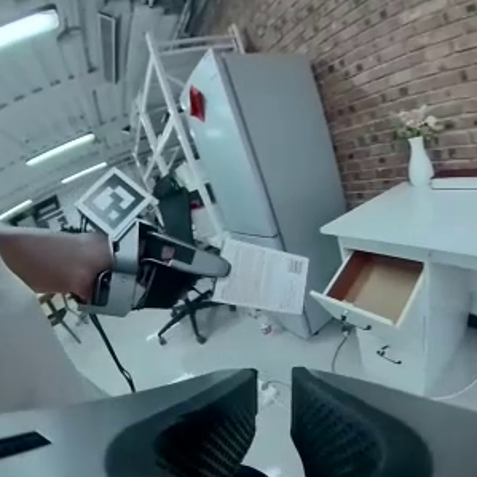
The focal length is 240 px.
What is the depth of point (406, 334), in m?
0.811
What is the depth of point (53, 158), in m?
3.948
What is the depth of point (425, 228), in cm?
64.9
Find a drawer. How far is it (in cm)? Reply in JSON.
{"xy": [382, 286], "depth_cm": 85.8}
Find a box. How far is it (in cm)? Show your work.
Location: (265, 276)
Opposite edges: (229, 271), (306, 288)
Size in the image = sqrt((306 - 229)^2 + (288 - 271)^2) = 79 px
True size: about 11.5 cm
Depth = focal length * true size / size in the image = 240 * 11.5 / 79 = 34.9 cm
